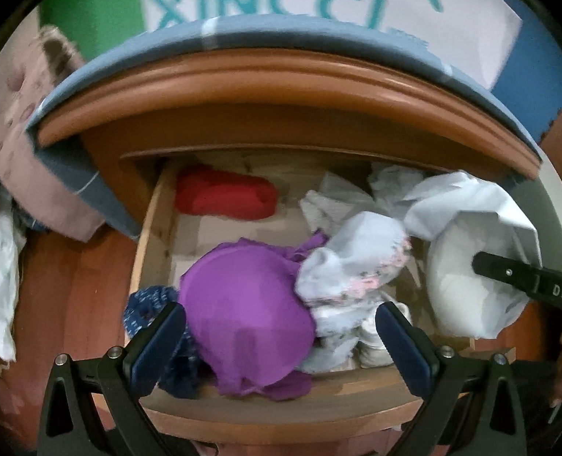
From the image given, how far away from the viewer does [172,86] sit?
0.087 metres

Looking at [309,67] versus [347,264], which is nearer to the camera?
[309,67]

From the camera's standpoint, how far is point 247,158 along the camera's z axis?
309mm

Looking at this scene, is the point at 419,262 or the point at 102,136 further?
the point at 419,262

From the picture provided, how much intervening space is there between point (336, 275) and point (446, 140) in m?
0.150

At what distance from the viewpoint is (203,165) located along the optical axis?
0.293 metres

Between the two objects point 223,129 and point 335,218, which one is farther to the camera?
point 335,218

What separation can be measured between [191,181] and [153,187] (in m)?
0.051

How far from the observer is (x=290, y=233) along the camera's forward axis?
0.291 m

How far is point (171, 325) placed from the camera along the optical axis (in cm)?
8.6

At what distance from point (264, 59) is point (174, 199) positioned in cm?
22.8

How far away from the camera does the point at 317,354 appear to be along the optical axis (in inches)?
6.07

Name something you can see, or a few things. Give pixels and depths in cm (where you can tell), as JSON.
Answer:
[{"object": "wooden drawer", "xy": [152, 242], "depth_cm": 21.1}, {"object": "white lettered box", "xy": [318, 8]}, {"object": "white bra", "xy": [465, 282]}, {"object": "purple bra", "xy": [245, 312], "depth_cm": 15.1}, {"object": "blue cloth", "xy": [282, 38]}, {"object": "red garment", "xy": [223, 194], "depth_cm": 25.5}]

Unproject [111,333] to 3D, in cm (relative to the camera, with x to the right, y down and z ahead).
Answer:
(-43.8, 26.5, 41.3)

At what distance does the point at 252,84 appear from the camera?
0.299 ft

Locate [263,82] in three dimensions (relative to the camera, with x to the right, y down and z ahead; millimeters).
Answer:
(-8, -69, 91)

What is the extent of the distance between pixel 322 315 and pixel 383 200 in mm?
202

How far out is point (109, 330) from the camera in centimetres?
41.5
